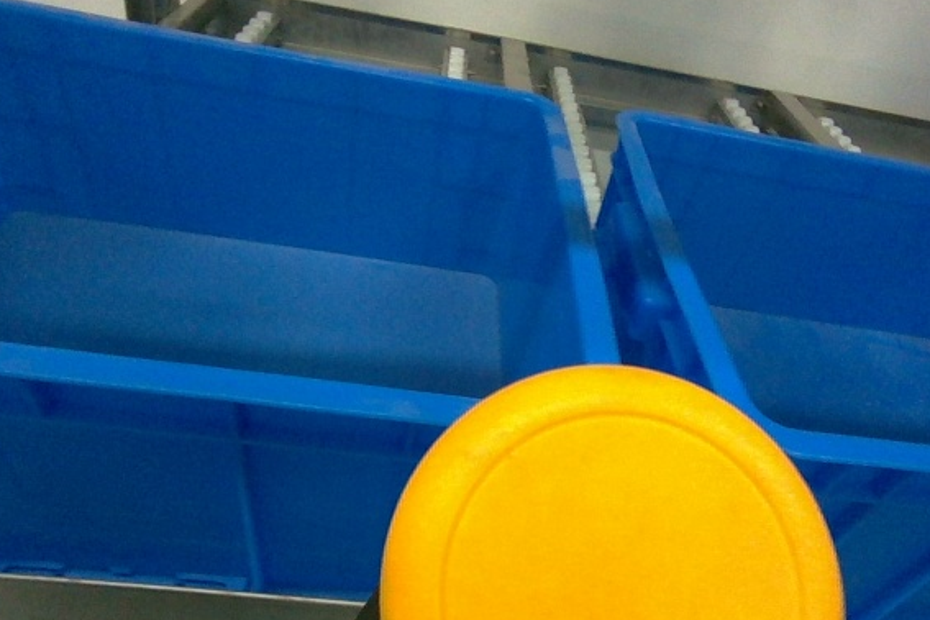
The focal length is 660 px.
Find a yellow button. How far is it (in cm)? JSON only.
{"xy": [612, 568], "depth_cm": 6.2}
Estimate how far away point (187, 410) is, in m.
0.24
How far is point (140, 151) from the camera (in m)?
0.49
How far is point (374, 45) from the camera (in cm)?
102.4
